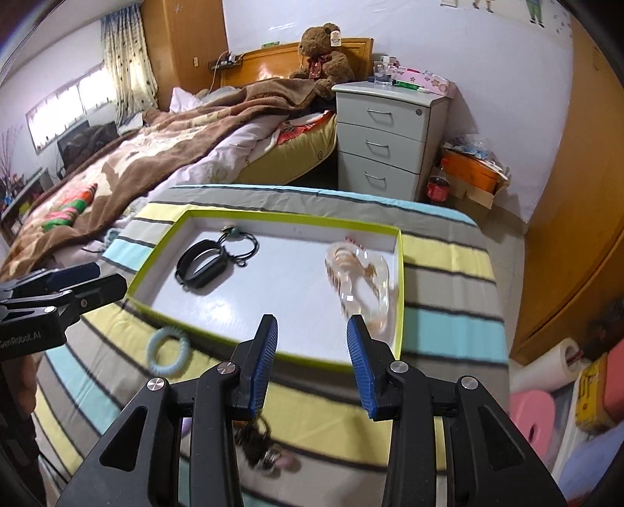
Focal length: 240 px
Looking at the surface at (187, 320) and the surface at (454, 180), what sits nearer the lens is the surface at (187, 320).
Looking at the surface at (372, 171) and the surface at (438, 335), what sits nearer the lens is the surface at (438, 335).
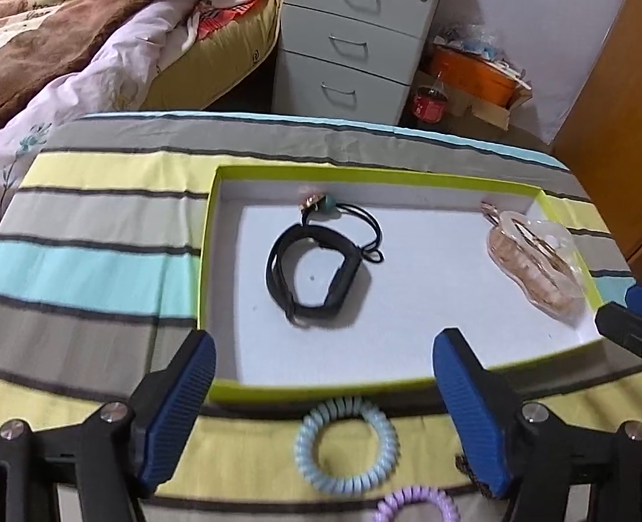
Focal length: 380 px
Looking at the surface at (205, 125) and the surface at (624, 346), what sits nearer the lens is the surface at (624, 346).
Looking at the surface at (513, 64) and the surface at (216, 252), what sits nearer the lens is the surface at (216, 252).
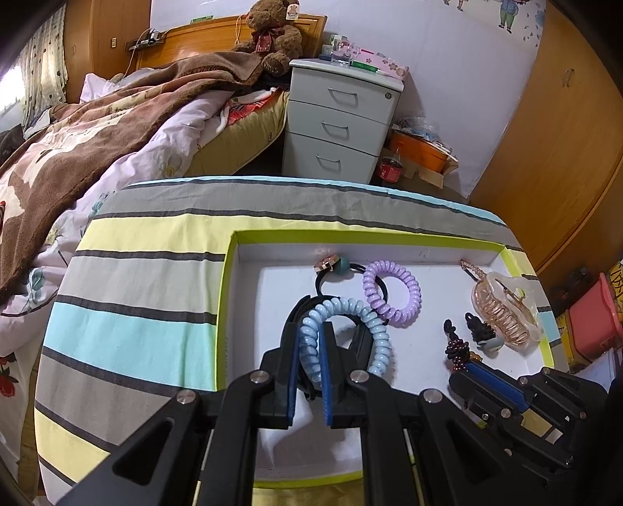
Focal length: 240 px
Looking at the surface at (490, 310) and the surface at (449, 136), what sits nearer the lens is the surface at (490, 310).
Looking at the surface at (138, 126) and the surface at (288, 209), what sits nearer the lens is the surface at (288, 209).
